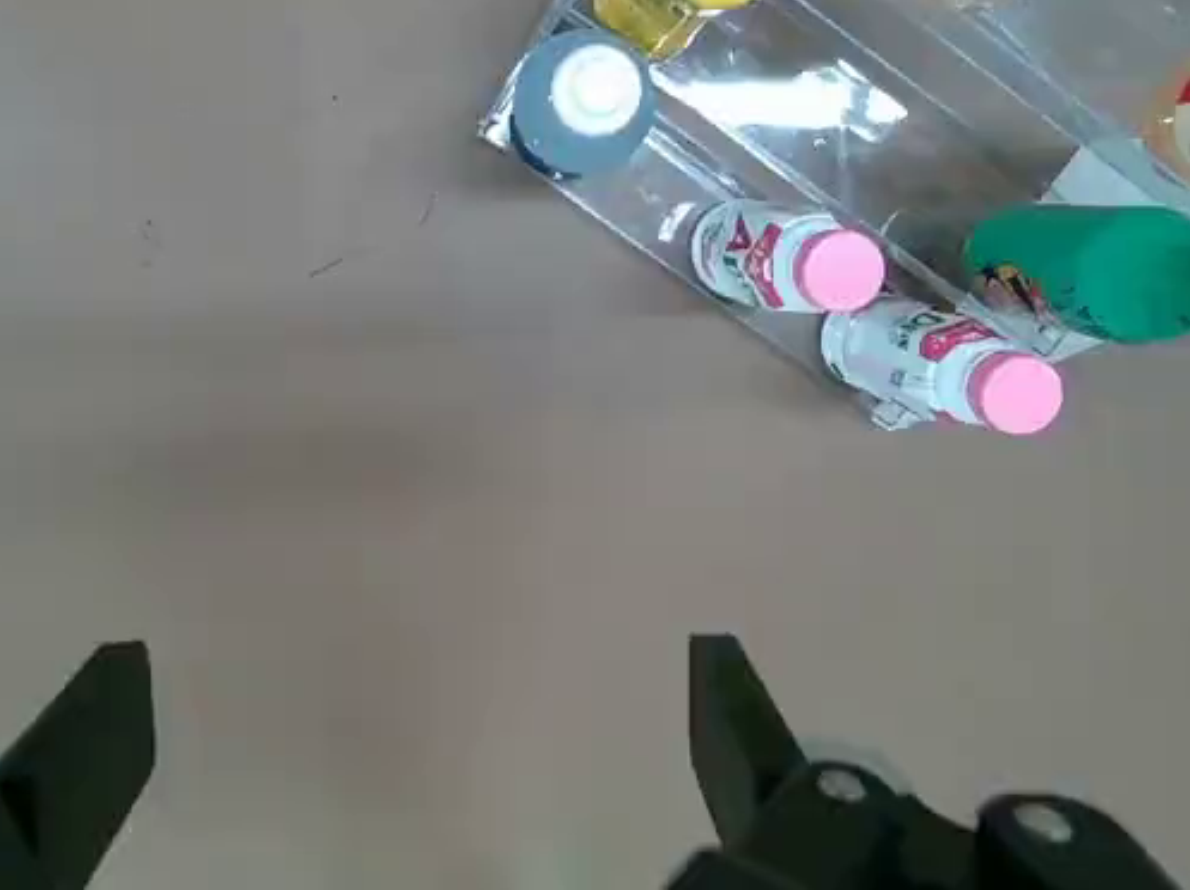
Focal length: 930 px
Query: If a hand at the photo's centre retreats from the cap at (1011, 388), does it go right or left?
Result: left
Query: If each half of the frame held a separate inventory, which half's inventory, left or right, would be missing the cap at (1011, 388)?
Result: left
